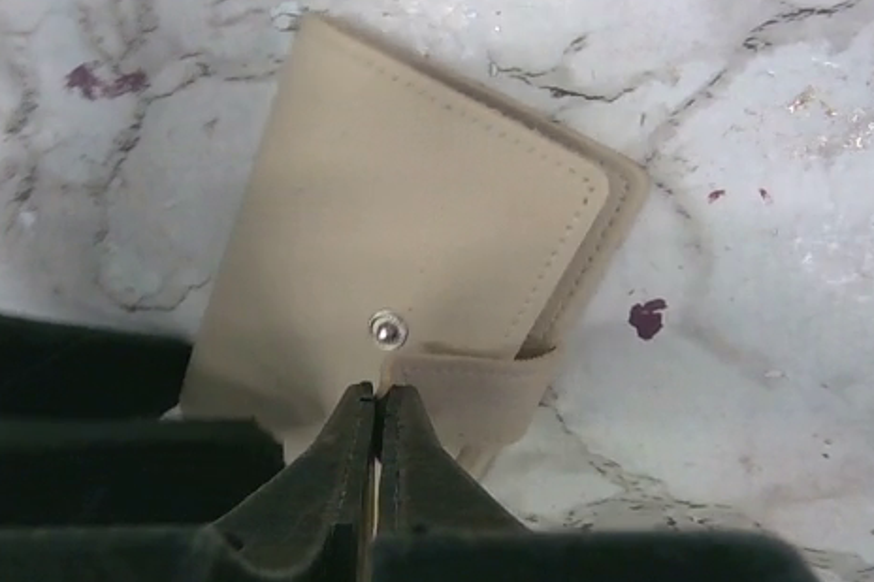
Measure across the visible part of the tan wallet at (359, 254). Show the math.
Actual span ≈ 8.1 cm
Opposite edges: (241, 212), (567, 330)
Span in the image = sqrt((567 - 241)^2 + (330 - 212)^2) = 347 px
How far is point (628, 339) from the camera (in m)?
0.167
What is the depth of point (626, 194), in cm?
15.6
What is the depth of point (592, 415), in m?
0.176
